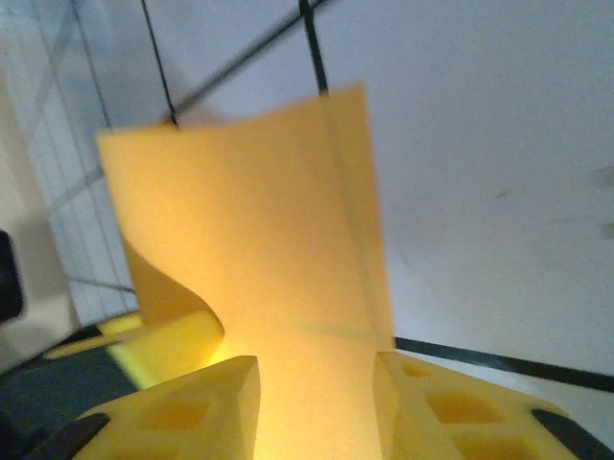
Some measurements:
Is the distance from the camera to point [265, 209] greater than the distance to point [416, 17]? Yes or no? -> Yes.
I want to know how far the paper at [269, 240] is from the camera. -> 14.8 cm.
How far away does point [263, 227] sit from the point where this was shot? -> 14.9 cm.
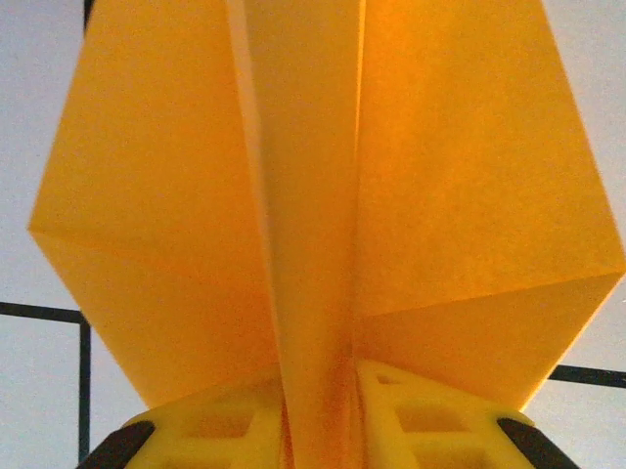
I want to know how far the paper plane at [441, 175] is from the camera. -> 8.7 cm.
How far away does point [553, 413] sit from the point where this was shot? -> 9.5 cm.
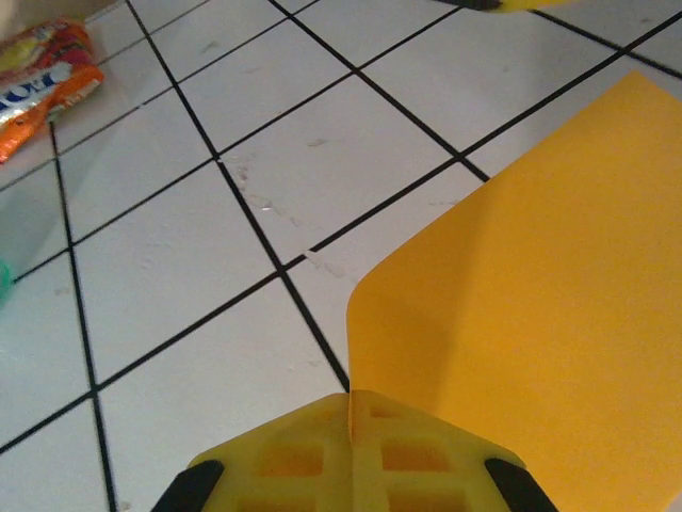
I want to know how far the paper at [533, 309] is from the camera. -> 14.7 cm.
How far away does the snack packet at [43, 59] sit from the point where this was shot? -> 34.3 cm.
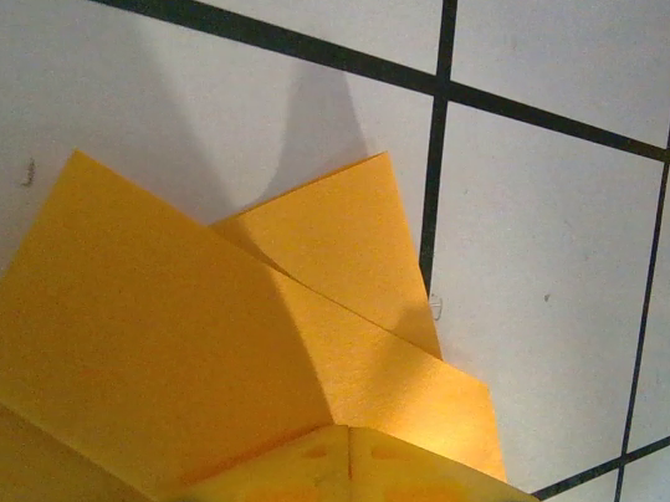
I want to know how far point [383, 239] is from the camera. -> 9.2 cm.
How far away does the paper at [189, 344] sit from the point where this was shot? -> 7.2 cm.
